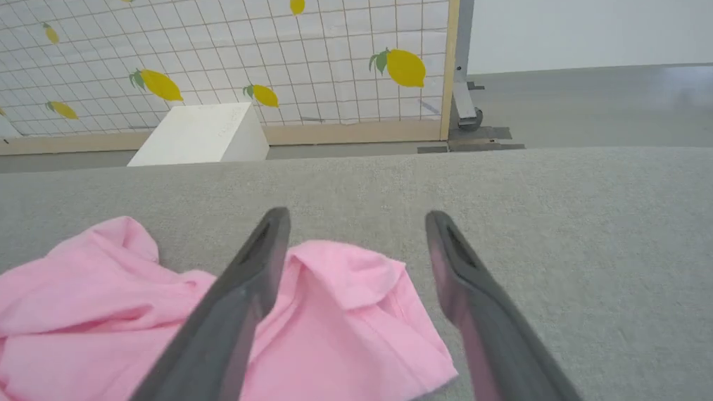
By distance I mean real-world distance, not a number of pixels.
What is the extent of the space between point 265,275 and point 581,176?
289 millimetres

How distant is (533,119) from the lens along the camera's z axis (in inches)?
34.39

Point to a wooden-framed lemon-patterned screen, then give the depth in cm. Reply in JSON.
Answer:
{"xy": [212, 27], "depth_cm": 69.5}

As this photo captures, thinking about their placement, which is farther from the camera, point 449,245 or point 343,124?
point 343,124

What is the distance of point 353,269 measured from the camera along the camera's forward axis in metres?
0.185

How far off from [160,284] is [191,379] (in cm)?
16.4

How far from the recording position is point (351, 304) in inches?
6.99

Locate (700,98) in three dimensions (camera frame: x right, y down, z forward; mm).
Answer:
(846, -250, 836)

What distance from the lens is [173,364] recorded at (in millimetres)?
60

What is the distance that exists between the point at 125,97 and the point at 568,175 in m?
0.982

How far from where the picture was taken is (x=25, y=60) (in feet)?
2.590

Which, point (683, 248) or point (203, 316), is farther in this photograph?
point (683, 248)

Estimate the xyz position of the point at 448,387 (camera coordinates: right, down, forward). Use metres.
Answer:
(0.048, 0.097, 0.184)

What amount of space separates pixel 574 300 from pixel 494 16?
2.578ft

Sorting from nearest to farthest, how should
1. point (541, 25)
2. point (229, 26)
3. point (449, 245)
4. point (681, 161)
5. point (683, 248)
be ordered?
point (449, 245) → point (683, 248) → point (681, 161) → point (229, 26) → point (541, 25)

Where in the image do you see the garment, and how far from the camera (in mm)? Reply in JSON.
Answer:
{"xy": [108, 342], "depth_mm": 172}

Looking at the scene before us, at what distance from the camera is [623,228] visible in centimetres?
24.4

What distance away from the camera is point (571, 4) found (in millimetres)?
760

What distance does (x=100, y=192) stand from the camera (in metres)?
0.338
